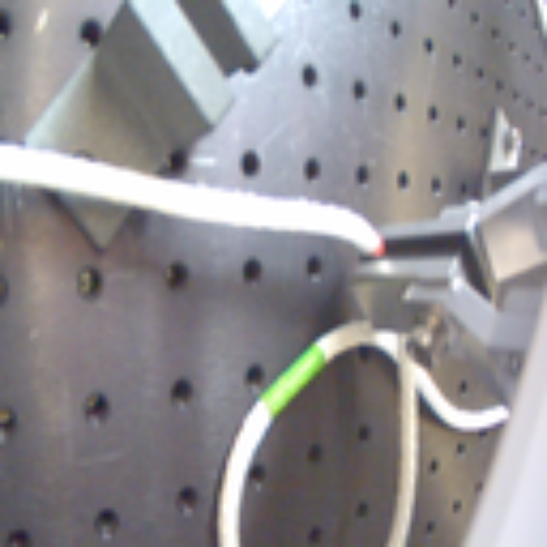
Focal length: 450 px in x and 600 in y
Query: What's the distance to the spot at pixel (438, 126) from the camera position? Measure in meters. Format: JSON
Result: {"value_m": 0.19}
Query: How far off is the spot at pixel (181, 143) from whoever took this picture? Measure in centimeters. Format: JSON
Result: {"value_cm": 11}
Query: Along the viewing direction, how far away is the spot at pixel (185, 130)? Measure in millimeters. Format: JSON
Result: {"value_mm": 101}
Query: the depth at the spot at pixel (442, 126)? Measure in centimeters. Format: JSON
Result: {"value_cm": 19}
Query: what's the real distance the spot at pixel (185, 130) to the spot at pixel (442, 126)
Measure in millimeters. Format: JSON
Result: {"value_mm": 137}
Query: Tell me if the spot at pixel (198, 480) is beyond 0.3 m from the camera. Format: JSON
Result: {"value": false}
